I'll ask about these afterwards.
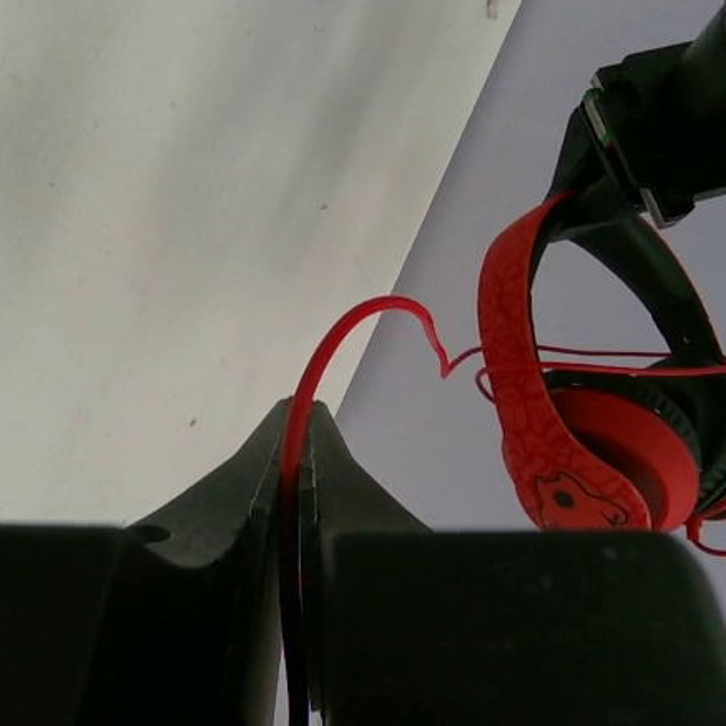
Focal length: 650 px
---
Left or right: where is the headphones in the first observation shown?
Right.

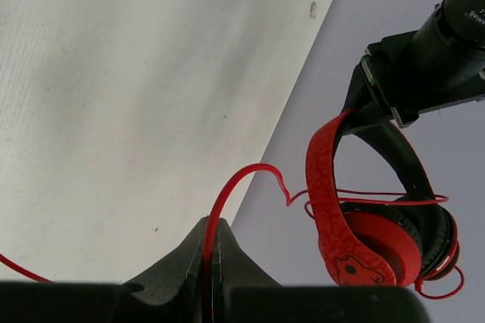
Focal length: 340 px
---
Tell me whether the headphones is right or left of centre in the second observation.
Right.

